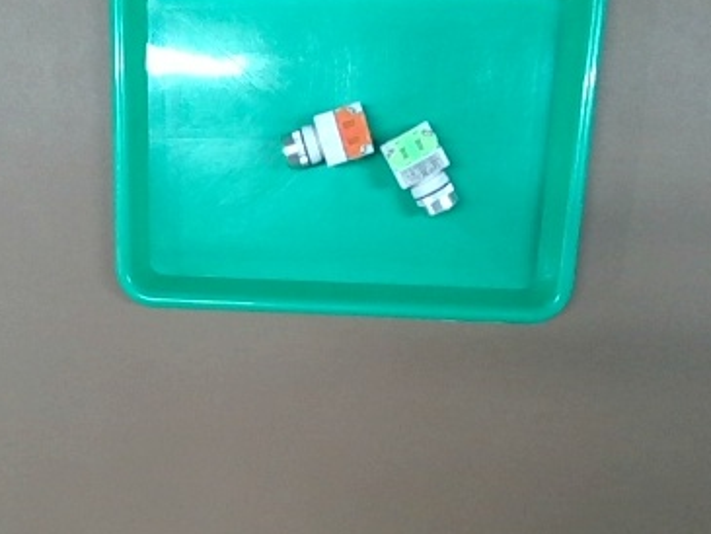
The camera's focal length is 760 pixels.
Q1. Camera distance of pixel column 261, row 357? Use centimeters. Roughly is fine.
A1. Depth: 60 cm.

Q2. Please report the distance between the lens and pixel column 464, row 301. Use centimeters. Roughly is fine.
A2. It's about 58 cm away.

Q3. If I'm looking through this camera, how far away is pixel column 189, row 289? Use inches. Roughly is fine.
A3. It's 22 in away.

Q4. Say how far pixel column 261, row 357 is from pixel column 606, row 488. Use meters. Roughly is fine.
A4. They're about 0.30 m apart.

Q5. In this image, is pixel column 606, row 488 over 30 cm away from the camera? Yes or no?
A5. Yes

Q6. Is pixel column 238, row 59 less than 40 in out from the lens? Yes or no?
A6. Yes

